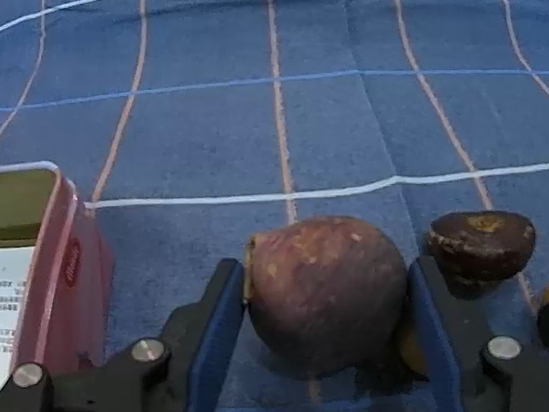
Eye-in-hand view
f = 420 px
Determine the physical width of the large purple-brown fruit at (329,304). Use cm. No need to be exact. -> ~5 cm.
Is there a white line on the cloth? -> Yes, there is
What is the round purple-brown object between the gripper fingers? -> It looks like a round fruit or vegetable with purple-brown skin.
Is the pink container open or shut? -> Open
